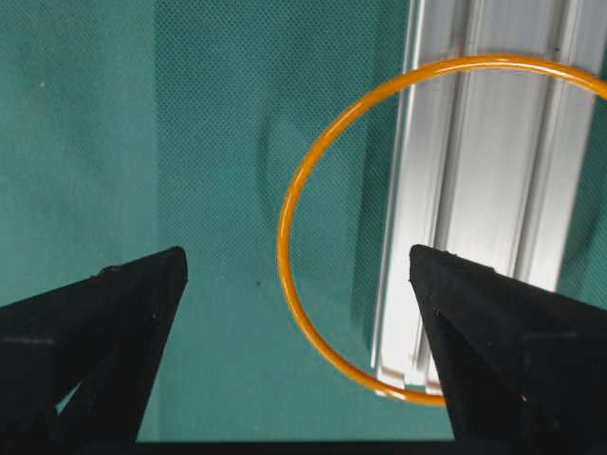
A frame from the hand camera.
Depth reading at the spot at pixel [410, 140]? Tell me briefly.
It's about 210mm away.

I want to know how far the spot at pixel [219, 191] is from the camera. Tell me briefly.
Close to 250mm.

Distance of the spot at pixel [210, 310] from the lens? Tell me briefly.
269mm.

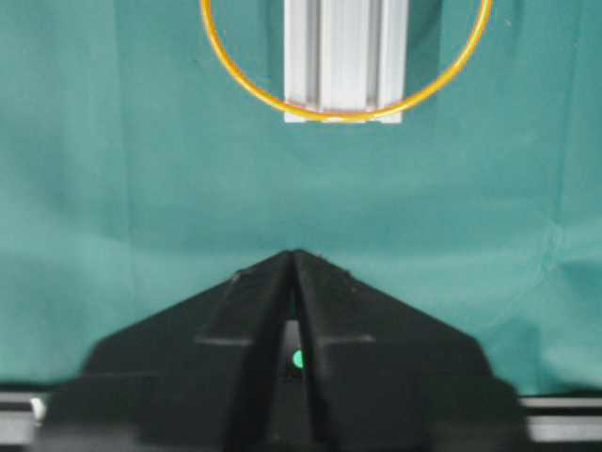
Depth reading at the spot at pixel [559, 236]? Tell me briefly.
It's about 371mm away.

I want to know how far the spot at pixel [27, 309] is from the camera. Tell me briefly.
Close to 386mm.

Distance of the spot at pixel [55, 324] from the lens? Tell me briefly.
390mm.

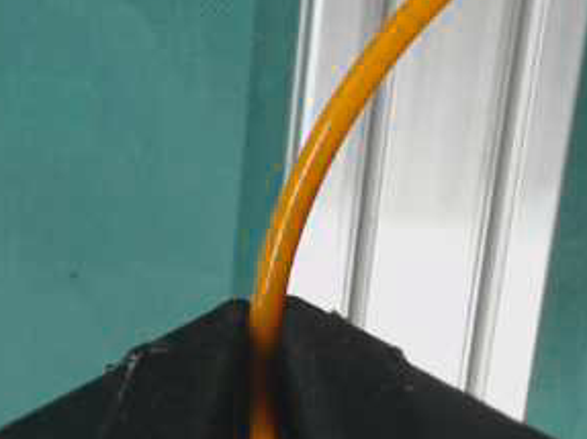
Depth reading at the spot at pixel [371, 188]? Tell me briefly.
It's about 299mm away.

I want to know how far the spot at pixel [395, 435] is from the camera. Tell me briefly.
Close to 95mm.

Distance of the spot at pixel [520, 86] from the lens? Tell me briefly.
296mm.

